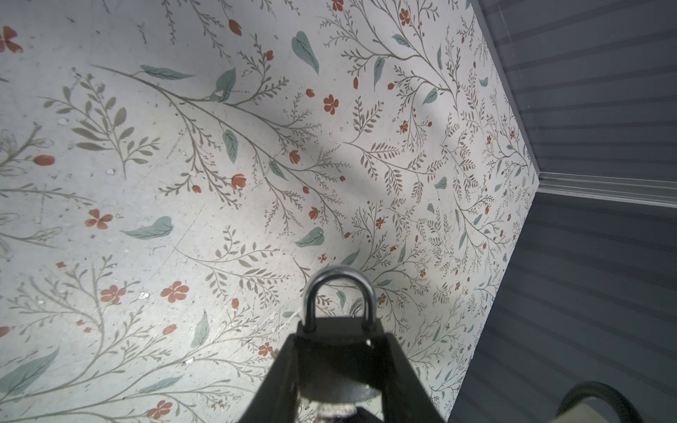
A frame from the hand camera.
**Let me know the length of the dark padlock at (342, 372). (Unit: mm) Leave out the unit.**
49

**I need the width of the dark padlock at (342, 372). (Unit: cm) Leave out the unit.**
3.2

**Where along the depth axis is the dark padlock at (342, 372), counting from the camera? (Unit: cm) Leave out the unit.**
8.6

